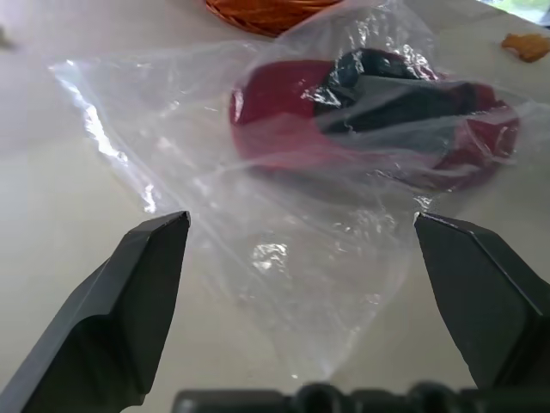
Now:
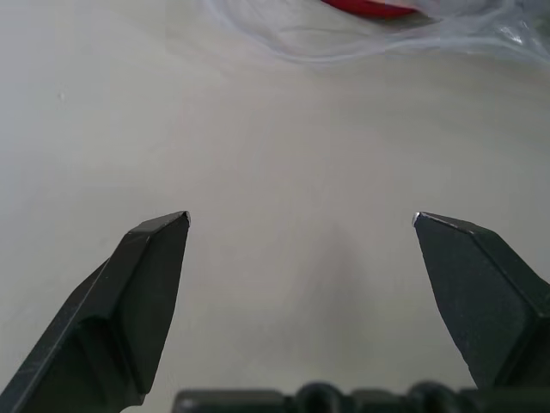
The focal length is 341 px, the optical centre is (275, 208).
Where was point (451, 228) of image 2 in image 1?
on the gripper
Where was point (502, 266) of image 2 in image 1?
on the gripper
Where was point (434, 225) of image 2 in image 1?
on the gripper
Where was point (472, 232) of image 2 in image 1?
on the gripper
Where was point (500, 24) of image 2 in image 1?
out of view
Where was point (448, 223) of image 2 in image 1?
on the gripper
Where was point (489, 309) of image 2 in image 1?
on the gripper
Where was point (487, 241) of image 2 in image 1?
on the gripper
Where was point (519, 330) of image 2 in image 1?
on the gripper
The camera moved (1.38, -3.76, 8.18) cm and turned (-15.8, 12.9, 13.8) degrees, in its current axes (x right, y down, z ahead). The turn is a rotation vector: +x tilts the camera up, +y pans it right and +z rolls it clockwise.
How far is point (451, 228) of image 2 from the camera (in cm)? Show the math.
Same point in image 1: it moves with the camera, so can't triangulate
Estimated depth ≈ 8.2 cm
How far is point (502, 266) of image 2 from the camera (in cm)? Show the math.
Same point in image 1: it moves with the camera, so can't triangulate
Estimated depth ≈ 6.6 cm
